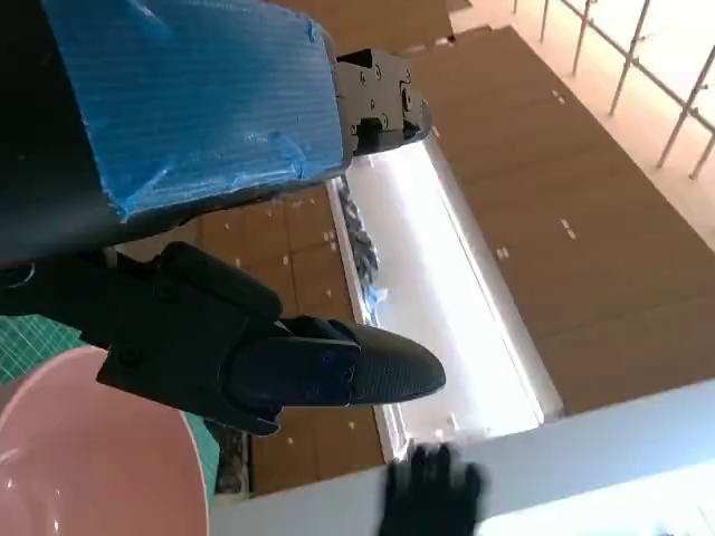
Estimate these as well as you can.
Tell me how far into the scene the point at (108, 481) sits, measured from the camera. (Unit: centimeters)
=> Approximately 32.6cm.
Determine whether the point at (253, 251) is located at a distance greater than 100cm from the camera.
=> yes
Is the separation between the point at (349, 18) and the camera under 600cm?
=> yes
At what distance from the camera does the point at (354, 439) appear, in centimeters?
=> About 172.9cm from the camera.
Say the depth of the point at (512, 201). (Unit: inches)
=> About 89.2in.
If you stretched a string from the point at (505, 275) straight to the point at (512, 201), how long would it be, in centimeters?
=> About 44.0cm apart.
